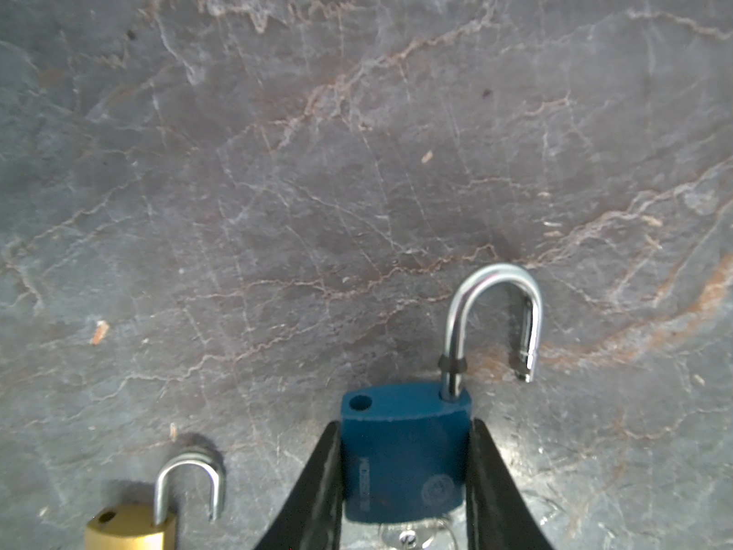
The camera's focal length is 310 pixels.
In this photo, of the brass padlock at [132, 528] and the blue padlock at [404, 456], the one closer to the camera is the blue padlock.
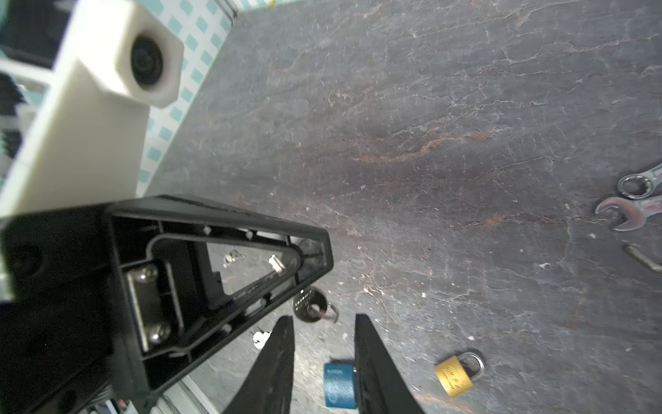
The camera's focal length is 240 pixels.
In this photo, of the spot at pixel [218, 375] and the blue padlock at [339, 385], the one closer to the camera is the blue padlock at [339, 385].
